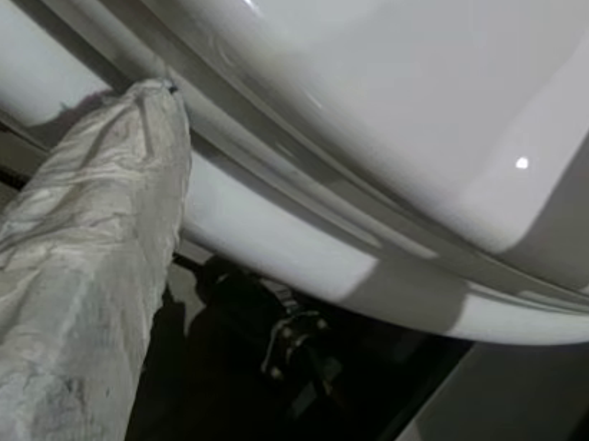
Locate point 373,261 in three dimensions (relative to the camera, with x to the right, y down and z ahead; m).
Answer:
(0.014, 0.007, 0.165)

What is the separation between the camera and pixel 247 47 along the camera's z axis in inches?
4.67

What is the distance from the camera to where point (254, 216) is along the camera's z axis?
0.15m

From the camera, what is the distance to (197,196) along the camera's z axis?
148mm

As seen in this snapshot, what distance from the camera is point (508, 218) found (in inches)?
5.80

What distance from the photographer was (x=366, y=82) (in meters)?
0.13

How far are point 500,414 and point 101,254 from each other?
0.39 metres

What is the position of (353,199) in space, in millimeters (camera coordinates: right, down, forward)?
(9, -3, 145)

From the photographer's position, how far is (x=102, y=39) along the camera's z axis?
0.431 ft

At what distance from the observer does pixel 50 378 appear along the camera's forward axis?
8.6cm

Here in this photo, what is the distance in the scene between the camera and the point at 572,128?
0.510 feet

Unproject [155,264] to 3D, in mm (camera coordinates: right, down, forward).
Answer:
(-15, 5, 113)

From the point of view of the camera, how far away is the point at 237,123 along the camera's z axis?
5.36 inches

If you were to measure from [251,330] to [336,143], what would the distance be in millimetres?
378

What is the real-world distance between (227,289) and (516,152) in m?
0.38
